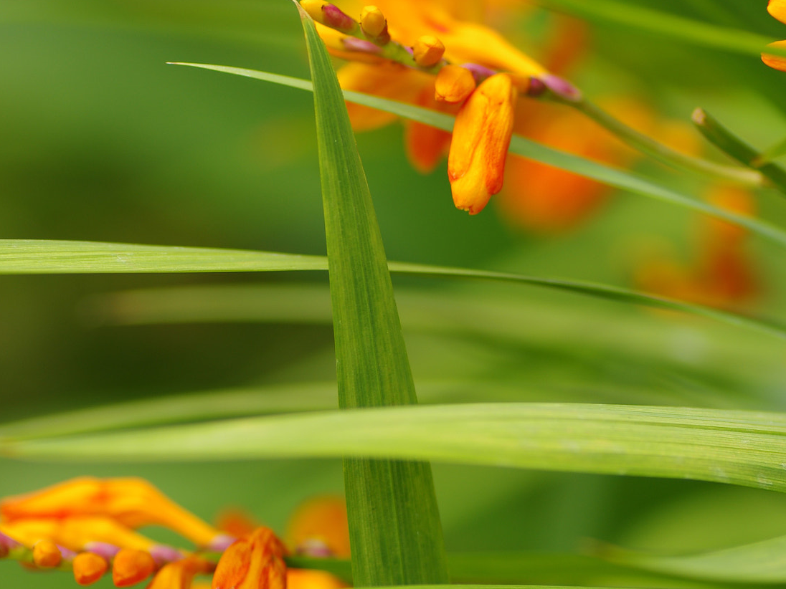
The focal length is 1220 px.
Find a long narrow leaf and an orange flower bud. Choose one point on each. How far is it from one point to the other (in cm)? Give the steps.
Long narrow leaf: pixel (404, 554), depth ≈ 23.5 cm
Orange flower bud: pixel (482, 143), depth ≈ 24.1 cm
Gap across the image ≈ 8.2 cm
Depth gap = 24.1 - 23.5 = 0.6 cm
Distance = sqrt(gap across the image^2 + depth gap^2) = sqrt(8.2^2 + 0.6^2) = 8.2 cm
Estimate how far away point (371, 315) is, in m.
0.235
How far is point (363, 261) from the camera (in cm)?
23.3
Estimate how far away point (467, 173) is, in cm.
23.8
